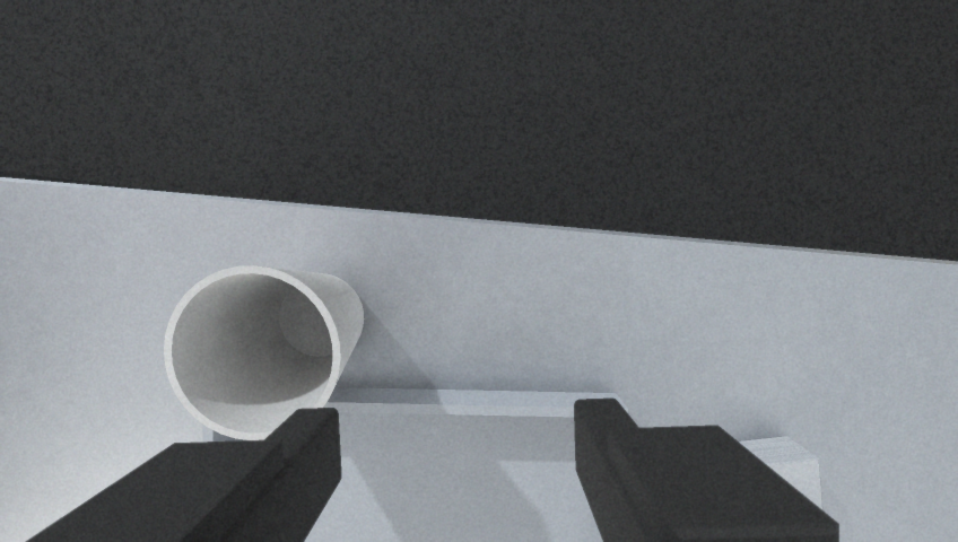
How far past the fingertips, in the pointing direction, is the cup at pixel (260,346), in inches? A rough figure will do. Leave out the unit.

5

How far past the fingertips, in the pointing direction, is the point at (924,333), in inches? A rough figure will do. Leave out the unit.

6

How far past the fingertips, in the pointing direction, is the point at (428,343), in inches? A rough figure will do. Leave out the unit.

6

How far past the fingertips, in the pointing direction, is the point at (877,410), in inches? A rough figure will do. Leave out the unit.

6

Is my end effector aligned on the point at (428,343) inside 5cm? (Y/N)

Y

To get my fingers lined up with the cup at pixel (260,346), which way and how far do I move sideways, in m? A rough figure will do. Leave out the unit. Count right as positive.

-0.10

